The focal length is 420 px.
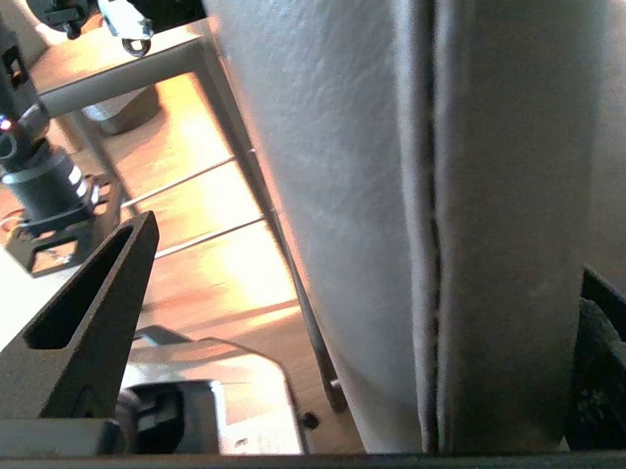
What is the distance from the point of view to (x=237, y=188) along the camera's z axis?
1346 mm

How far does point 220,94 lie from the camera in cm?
69.0

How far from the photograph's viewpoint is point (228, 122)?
715mm

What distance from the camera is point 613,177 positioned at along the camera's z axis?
1.04 m

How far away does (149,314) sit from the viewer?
1.03 metres

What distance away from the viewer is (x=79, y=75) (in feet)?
2.25
